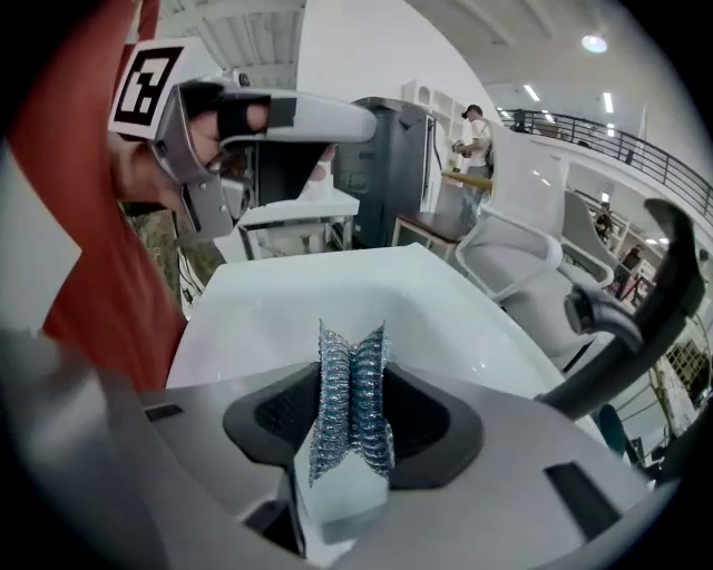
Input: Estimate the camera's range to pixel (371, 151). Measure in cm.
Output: 80.1 cm.
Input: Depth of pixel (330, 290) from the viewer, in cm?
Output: 24.2 cm.
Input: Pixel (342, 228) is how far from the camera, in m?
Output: 0.708 m.
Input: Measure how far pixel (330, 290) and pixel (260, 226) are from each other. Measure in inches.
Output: 20.0 in.
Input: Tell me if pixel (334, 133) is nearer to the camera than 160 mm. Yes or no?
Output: Yes.
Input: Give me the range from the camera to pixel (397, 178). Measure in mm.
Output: 850 mm.
